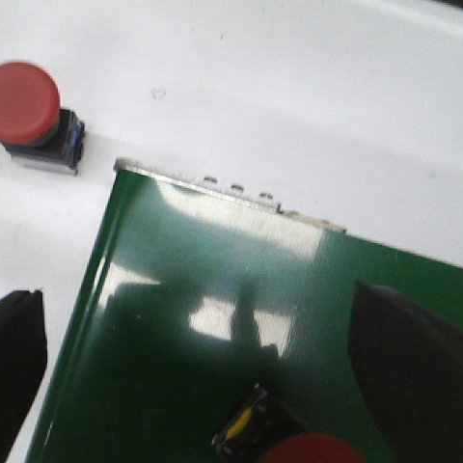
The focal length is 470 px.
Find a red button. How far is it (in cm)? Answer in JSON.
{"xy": [17, 95], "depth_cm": 21.7}
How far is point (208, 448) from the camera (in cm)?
20.3
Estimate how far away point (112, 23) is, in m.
0.307
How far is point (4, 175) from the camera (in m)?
0.287
